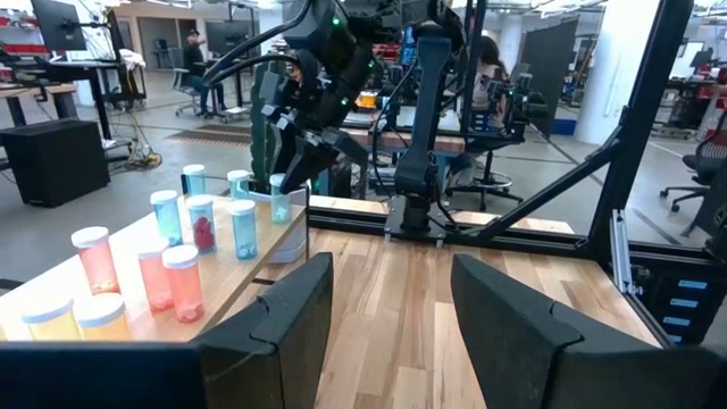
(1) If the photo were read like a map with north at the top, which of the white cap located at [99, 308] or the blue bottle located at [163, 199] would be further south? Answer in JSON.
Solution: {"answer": "the white cap"}
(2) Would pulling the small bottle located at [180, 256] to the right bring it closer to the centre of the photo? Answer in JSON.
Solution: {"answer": "yes"}
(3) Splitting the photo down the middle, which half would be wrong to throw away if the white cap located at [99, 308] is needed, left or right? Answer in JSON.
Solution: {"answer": "left"}
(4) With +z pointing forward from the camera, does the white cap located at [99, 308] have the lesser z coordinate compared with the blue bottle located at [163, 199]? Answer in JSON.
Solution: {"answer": "yes"}
